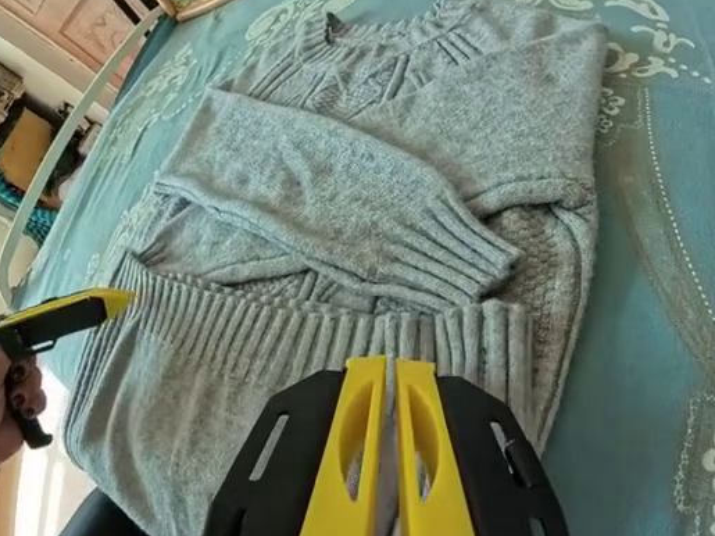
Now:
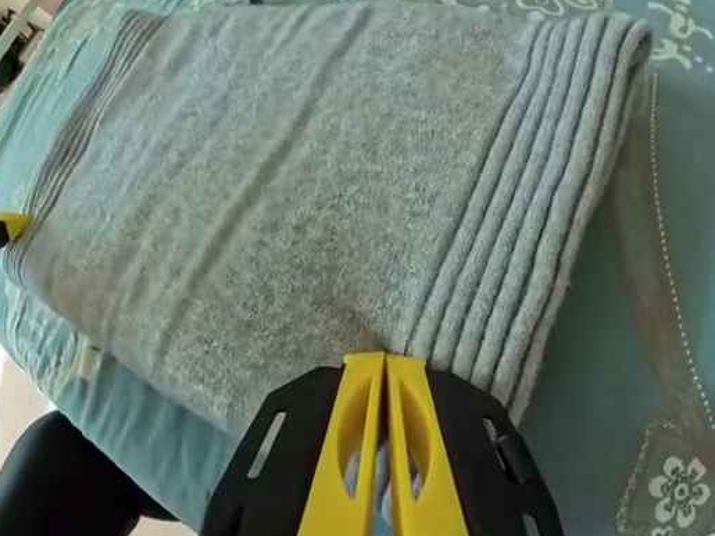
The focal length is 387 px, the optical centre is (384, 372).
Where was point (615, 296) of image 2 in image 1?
[639, 286]
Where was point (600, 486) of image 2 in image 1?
[652, 466]
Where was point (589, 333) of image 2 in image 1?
[620, 322]
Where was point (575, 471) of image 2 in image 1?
[625, 453]
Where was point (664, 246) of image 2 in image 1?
[677, 235]
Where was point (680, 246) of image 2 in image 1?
[693, 232]
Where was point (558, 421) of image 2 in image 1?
[602, 406]
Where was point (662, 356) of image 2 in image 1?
[693, 333]
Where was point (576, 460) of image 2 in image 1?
[625, 442]
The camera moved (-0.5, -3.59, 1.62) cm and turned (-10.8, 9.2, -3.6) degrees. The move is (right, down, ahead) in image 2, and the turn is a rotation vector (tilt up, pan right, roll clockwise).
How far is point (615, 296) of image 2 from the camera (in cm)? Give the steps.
Same point in image 1: (639, 286)
Lens distortion: too large to triangulate
Depth by eye ≈ 17.7 cm
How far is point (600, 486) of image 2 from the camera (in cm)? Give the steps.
Same point in image 1: (652, 466)
Lens distortion: too large to triangulate
Depth by eye ≈ 17.0 cm
